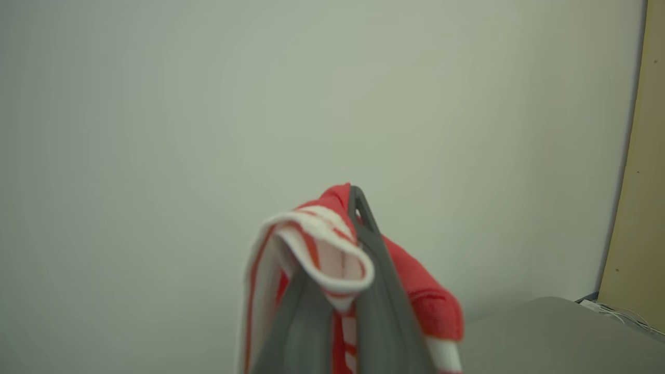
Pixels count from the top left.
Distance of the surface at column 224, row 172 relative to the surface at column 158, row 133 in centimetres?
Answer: Roughly 9.6 cm
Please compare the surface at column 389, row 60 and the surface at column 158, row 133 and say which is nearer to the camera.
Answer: The surface at column 158, row 133
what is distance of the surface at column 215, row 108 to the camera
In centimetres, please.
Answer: Roughly 34.5 cm
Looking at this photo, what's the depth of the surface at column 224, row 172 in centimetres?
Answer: Roughly 36.6 cm
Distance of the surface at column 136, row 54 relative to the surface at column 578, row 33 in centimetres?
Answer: Roughly 85.8 cm
